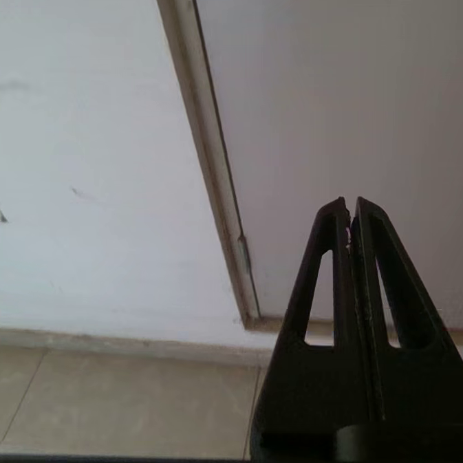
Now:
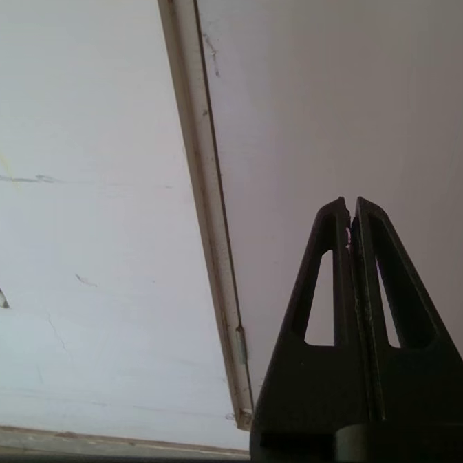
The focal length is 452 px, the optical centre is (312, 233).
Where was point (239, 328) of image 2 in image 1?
[241, 238]
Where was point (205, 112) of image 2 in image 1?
[189, 4]
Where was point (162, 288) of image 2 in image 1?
[159, 200]
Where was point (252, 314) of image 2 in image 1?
[254, 224]
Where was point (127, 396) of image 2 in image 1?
[136, 303]
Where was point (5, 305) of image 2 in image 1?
[3, 219]
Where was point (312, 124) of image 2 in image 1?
[312, 17]
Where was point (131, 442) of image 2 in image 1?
[144, 343]
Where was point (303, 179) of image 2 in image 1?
[302, 82]
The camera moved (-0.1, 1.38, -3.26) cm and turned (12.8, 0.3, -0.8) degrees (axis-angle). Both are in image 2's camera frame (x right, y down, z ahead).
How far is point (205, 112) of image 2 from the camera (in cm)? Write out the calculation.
In image 1: (189, 4)
Lens distortion: small
Without the rotation = (189, 4) rotated by (-12.8, -0.3, 0.8) degrees = (199, 118)
Shift in x = 199 − 205 = -6 px, too small to triangulate
Depth ≈ 61.5 cm
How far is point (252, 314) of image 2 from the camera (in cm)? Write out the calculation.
In image 1: (254, 224)
Lens distortion: small
Without the rotation = (254, 224) rotated by (-12.8, -0.3, 0.8) degrees = (250, 325)
Shift in y = 325 − 314 = 11 px
Pixels from centre = 325 − 233 = 92 px
Depth = (focal length × move down − pixels from centre × move ahead) ÷ shift = (452 × 1.38 − 92 × (-3.26)) ÷ 11 = (623.76 − (-299.92)) ÷ 11 = 923.68 ÷ 11 = 84.0 cm
